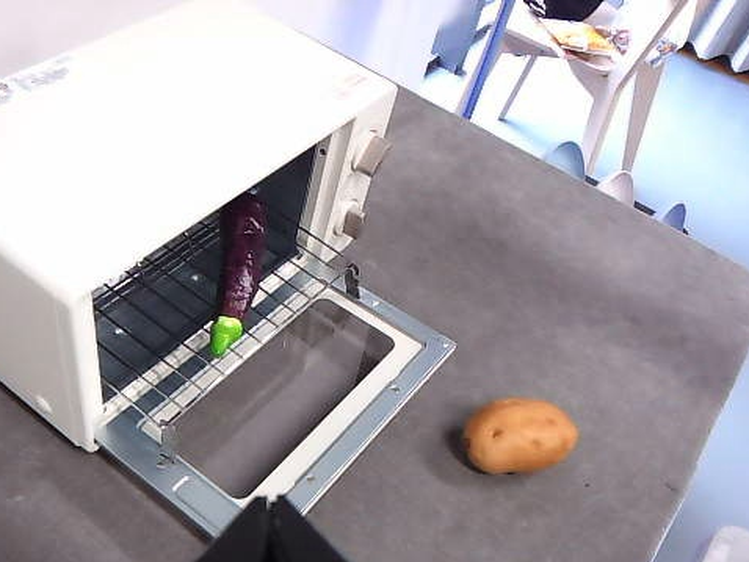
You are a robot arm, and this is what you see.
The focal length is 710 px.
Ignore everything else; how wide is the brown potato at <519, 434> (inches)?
Approximately 2.5 inches.
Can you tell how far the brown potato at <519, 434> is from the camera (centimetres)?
Approximately 58.3 centimetres.
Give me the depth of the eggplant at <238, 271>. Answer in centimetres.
Approximately 56.8 centimetres.
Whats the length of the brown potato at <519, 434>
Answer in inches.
Approximately 3.7 inches.
